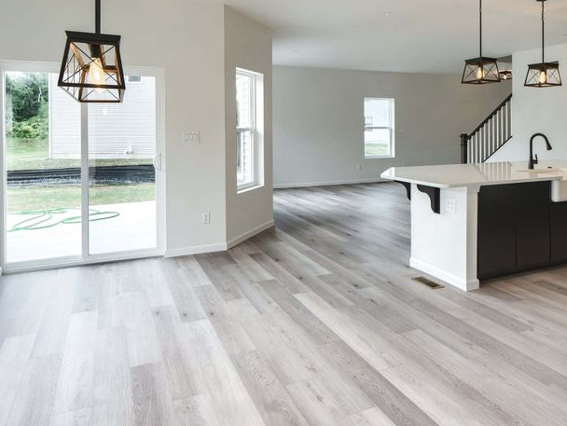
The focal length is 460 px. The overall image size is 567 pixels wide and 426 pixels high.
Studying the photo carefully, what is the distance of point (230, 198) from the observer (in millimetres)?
5421

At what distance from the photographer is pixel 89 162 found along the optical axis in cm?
471

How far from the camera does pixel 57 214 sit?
185 inches

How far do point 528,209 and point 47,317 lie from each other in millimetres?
4094

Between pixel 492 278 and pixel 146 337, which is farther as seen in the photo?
pixel 492 278

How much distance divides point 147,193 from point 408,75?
28.5 ft

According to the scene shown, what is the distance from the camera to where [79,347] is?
292 centimetres

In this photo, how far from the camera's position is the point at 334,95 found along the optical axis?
35.3 feet

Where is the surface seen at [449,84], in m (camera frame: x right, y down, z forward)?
(4.43, -3.45, 12.01)

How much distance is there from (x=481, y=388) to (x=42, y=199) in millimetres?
4243

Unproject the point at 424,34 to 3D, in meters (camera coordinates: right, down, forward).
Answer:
(2.13, -2.71, 6.75)

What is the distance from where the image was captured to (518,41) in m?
7.34

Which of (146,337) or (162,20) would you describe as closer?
(146,337)

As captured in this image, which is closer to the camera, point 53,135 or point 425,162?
point 53,135

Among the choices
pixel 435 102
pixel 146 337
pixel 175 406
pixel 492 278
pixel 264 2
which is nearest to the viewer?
pixel 175 406

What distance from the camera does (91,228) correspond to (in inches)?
190

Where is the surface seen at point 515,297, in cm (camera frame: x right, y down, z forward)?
(185, 67, 366)

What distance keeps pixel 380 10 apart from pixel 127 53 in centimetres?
300

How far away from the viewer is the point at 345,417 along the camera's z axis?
215 centimetres

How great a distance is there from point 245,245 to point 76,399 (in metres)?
3.29

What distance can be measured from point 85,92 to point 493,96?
12579mm

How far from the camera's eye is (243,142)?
6267mm

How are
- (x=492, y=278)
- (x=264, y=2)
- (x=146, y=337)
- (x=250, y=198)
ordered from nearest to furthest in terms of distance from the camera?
(x=146, y=337) → (x=492, y=278) → (x=264, y=2) → (x=250, y=198)
